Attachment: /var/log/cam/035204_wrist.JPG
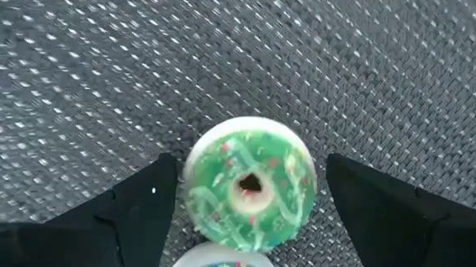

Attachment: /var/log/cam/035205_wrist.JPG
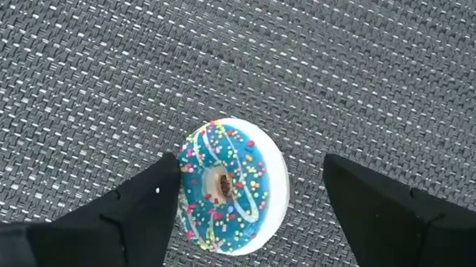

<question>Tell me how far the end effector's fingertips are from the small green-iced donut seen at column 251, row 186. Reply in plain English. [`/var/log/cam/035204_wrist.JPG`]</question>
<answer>1.6 centimetres, roughly.</answer>
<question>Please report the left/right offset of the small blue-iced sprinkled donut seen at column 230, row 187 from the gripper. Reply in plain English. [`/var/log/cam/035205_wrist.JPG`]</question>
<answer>My estimate is 0.9 centimetres to the left.</answer>
